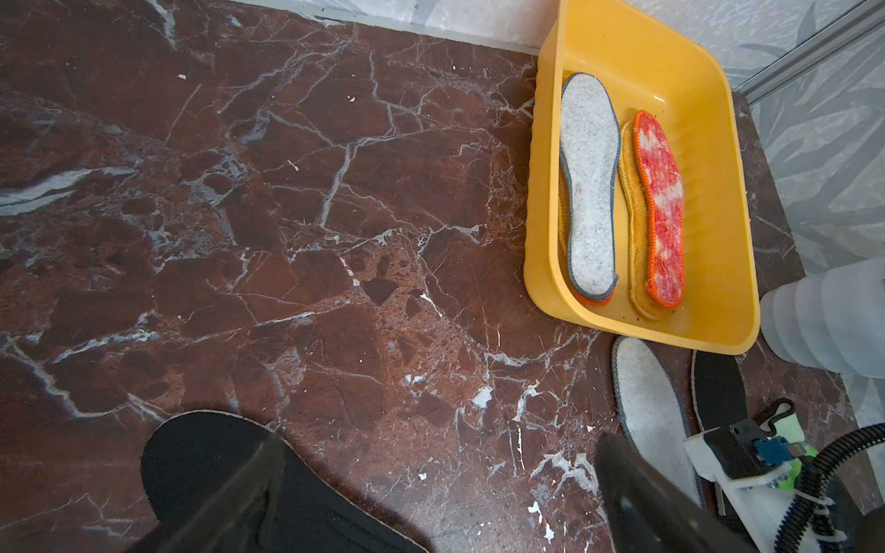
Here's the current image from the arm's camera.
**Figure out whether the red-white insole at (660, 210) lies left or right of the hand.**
right

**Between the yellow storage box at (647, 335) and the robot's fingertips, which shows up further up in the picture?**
the yellow storage box at (647, 335)

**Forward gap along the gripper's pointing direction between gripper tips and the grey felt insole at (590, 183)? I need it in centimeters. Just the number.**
27.3

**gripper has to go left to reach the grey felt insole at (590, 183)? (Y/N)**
N

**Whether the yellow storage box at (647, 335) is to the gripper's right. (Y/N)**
Y

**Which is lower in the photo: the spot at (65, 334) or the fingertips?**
the fingertips

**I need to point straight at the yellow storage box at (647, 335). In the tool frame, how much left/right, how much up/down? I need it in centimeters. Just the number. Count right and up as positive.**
[17.4, -7.3]

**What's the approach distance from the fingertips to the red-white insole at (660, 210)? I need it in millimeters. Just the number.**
296

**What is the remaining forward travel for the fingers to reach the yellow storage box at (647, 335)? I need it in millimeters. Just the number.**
149

